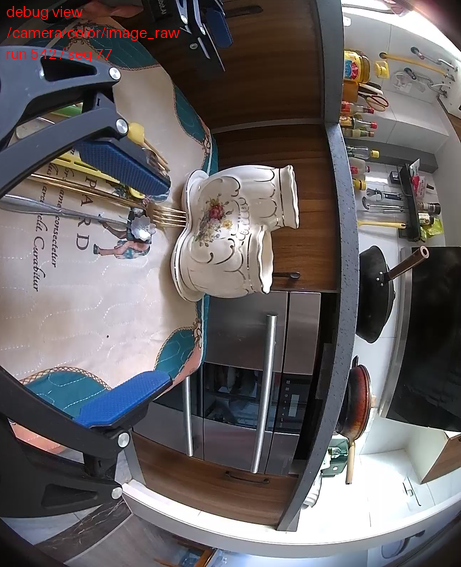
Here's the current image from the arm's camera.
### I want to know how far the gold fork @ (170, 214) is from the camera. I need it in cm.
Roughly 25.4cm.

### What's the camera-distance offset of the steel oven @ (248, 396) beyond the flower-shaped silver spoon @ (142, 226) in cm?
Roughly 30.1cm.

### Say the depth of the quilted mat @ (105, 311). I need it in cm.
Roughly 16.9cm.

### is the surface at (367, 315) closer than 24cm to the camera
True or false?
False.

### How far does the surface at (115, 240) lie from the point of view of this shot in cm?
Roughly 18.0cm.

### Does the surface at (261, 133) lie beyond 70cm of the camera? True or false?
False.

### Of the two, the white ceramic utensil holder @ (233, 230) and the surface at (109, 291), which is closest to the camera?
The surface at (109, 291).

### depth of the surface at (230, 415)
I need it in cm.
Roughly 52.6cm.

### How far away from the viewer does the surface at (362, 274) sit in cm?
Roughly 62.8cm.

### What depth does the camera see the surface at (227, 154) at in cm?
Roughly 54.3cm.

